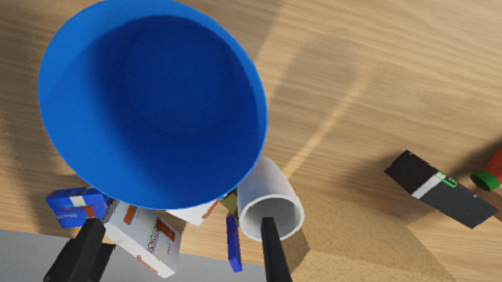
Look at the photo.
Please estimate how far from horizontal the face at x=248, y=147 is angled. 87 degrees
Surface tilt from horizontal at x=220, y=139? 82 degrees
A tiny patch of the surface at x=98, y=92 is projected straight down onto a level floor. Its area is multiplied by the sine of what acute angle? 7 degrees
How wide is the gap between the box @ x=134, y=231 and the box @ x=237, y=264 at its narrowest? 84 millimetres
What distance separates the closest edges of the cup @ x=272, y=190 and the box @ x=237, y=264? 54 millimetres
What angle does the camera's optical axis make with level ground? 63 degrees
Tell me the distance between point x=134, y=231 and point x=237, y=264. 147 millimetres
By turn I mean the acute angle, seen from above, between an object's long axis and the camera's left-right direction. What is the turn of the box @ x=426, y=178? 32 degrees
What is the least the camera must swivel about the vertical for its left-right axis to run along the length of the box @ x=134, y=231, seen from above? 59 degrees
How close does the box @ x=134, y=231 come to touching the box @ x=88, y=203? 6 millimetres
